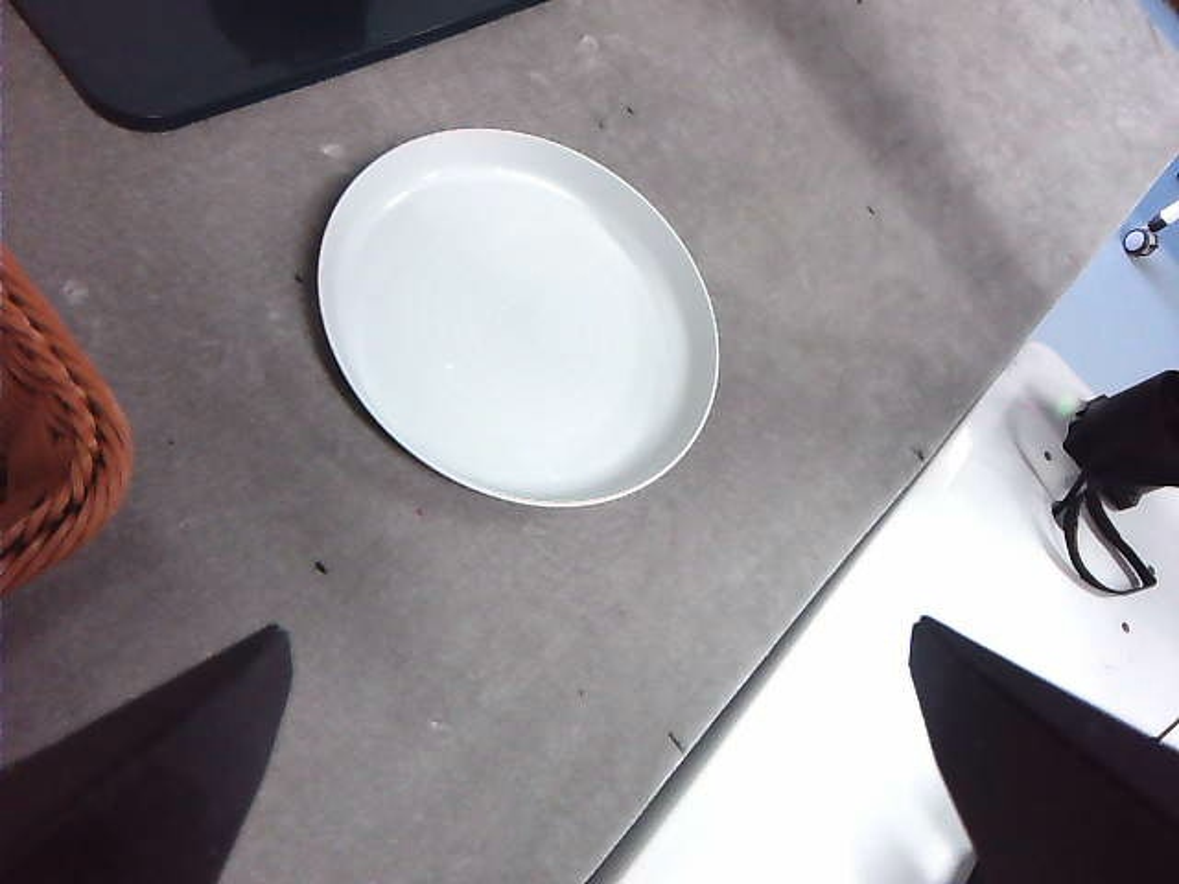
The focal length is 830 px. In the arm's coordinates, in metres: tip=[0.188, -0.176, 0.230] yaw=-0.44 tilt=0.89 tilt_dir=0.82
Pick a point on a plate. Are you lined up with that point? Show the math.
Plate: at (518, 314)
Spot straight below the gripper: (396, 781)
Gap right in the picture ≈ 0.031 m
Gap up in the picture ≈ 0.200 m
Picture right, in the arm's axes = (cos(yaw), sin(yaw)) = (cos(-0.44), sin(-0.44)) = (0.905, -0.426)
Picture up, in the arm's axes = (-sin(yaw), cos(yaw)) = (0.426, 0.905)
Move = gap right · picture right + gap up · picture up = 0.031 · (0.905, -0.426) + 0.200 · (0.426, 0.905) = (0.113, 0.168) m
Target = tip + move = (0.188, -0.176) + (0.113, 0.168) = (0.301, -0.008) m
Length of the move = √(0.113² + 0.168²) = 0.202 m
Lined up (within 0.02 m)? 0.202 ≥ 0.02, so no
